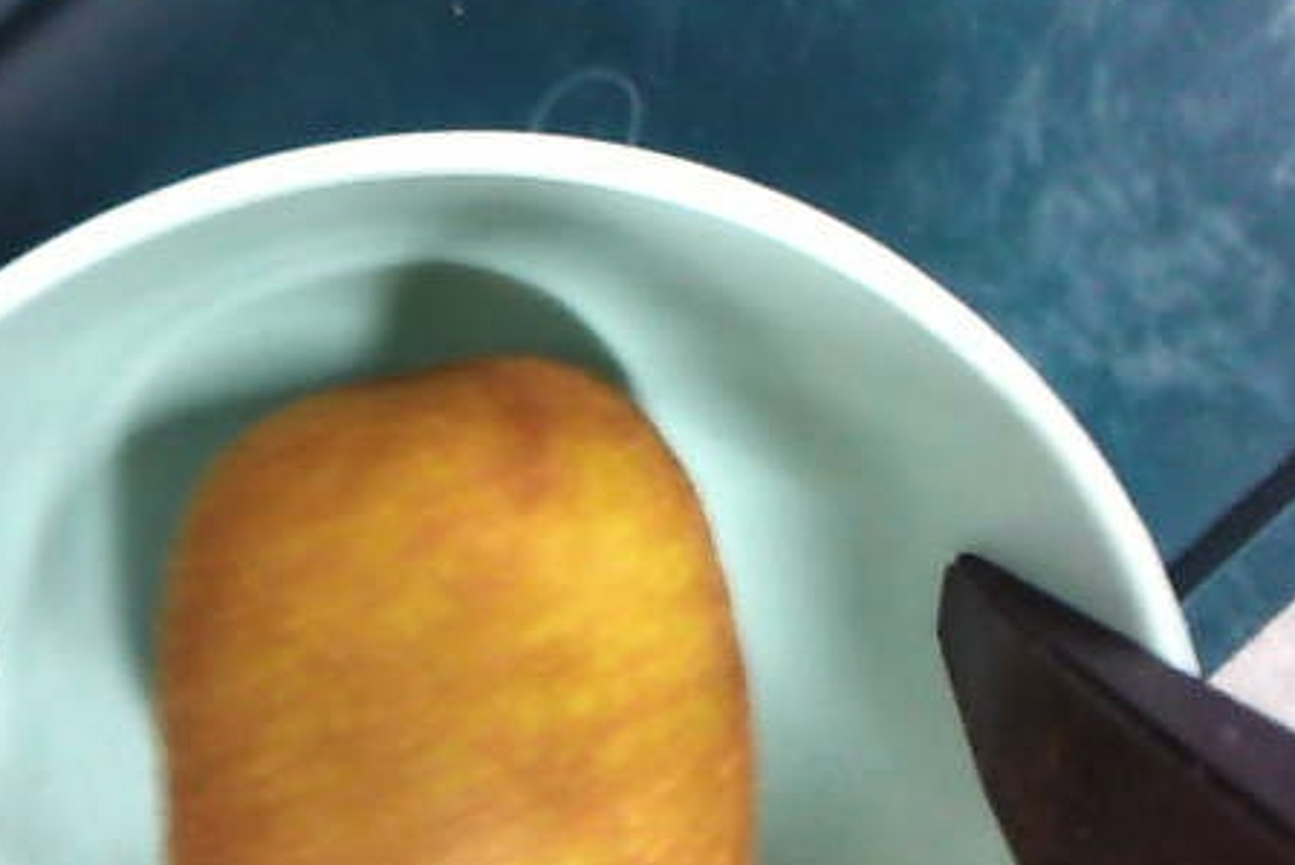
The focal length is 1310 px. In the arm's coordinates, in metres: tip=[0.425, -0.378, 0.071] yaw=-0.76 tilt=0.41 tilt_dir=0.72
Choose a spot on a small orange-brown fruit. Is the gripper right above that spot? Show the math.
Small orange-brown fruit: pixel (455, 687)
Where the gripper would land: (477, 600)
Offset right in the image ≈ -0.003 m
Offset up in the image ≈ -0.006 m
Image right, in the arm's axes = (cos(yaw), sin(yaw)) = (cos(-0.76), sin(-0.76)) = (0.725, -0.689)
Image up, in the arm's axes = (-sin(yaw), cos(yaw)) = (0.689, 0.725)
Move = offset right · image right + offset up · image up = -0.003 · (0.725, -0.689) + (-0.006) · (0.689, 0.725) = (-0.006, -0.002) m
New position = tip + move = (0.425, -0.378) + (-0.006, -0.002) = (0.419, -0.380) m
Distance to move = √((-0.006)² + (-0.002)²) = 0.006 m
Lined up (within 0.02 m)? 0.006 < 0.02, so yes
